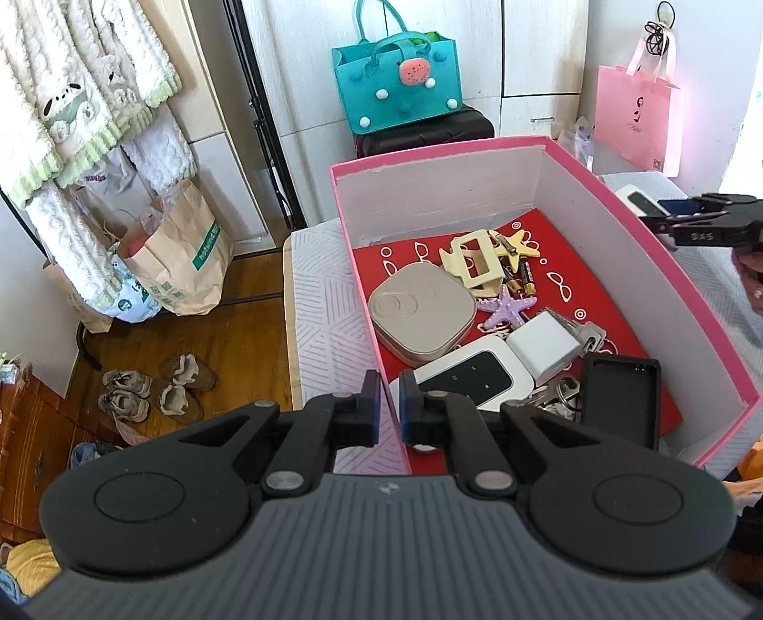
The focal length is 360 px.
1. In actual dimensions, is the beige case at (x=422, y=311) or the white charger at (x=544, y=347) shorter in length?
white charger
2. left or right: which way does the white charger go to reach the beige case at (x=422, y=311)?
left
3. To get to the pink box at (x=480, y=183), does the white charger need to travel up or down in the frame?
up
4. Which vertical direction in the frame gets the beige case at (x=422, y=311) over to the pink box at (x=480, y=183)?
up
